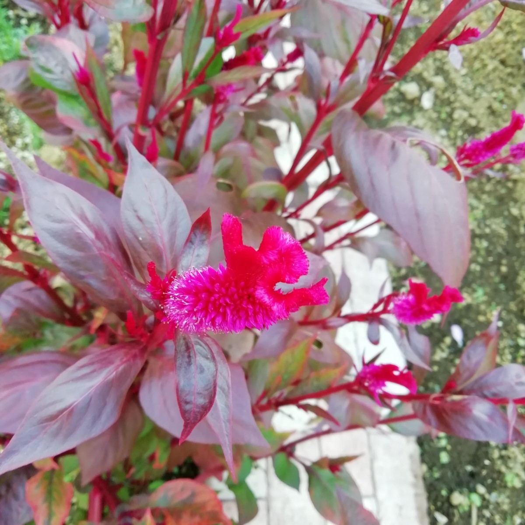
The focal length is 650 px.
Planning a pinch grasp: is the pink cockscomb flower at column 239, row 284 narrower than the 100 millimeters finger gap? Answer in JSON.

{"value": true}

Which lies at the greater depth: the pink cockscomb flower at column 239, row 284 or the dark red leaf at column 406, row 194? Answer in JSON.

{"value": "dark red leaf"}

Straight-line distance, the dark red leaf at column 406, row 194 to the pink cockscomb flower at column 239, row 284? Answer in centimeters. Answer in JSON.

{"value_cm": 12.9}

